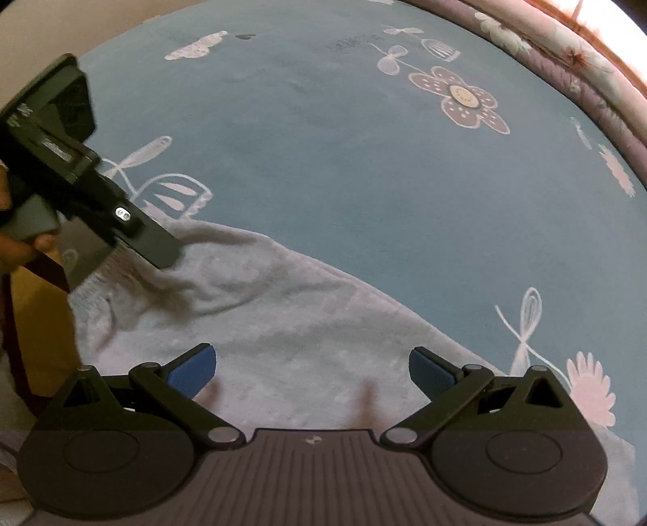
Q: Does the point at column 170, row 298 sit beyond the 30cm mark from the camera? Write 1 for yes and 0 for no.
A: 0
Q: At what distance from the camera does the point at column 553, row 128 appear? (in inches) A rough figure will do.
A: 15in
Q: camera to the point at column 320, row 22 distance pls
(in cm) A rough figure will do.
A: 43cm
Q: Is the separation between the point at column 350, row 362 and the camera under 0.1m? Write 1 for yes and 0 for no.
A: 0
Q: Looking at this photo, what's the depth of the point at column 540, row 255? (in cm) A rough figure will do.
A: 26cm
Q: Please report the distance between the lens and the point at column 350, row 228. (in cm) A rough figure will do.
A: 25cm
